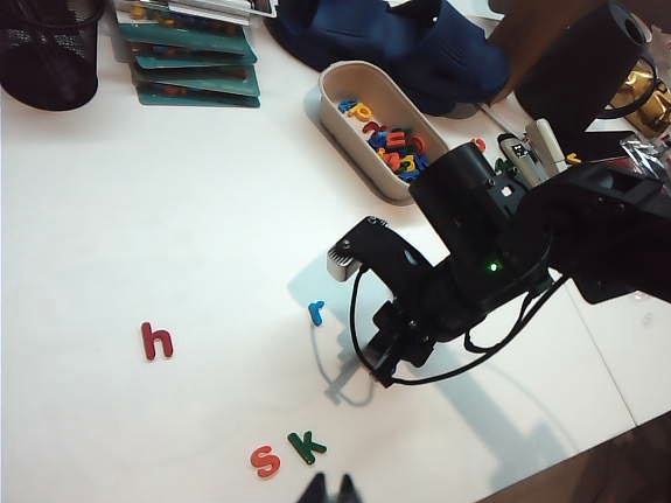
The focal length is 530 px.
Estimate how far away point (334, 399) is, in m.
0.491
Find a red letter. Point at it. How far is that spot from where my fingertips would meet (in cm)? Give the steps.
Where the fingertips would meet: at (331, 494), depth ≈ 9.5 cm
Red letter: at (260, 458), depth ≈ 43.7 cm
Forward = object depth − fingertip depth = 43.7 − 9.5 = 34.2 cm
Right of the fingertips ≈ -9.2 cm
Down from the fingertips ≈ 10.7 cm
Straight-line distance = √(forward² + right² + down²) = √(34.2² + (-9.2)² + 10.7²) = 37.0 cm
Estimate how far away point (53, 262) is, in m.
0.439
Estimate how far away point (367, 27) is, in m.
0.666
